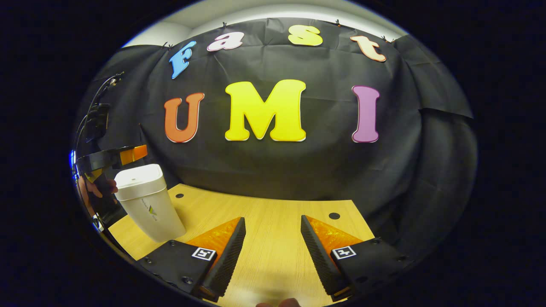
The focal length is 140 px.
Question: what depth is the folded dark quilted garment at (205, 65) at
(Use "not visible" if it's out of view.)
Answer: not visible

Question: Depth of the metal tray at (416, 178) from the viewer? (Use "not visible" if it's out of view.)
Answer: not visible

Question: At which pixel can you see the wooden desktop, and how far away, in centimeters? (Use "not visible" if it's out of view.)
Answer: (273, 217), 54.4 centimetres

